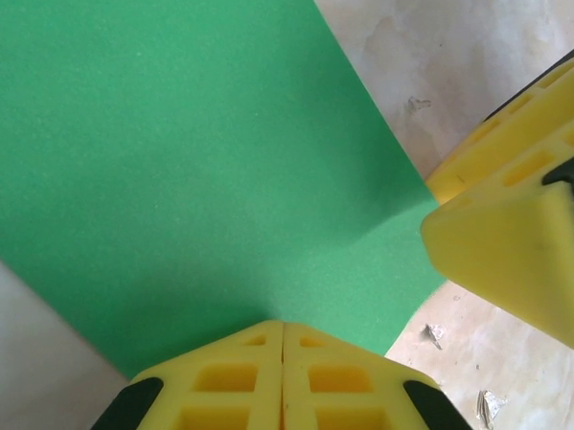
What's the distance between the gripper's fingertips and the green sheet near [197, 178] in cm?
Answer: 5
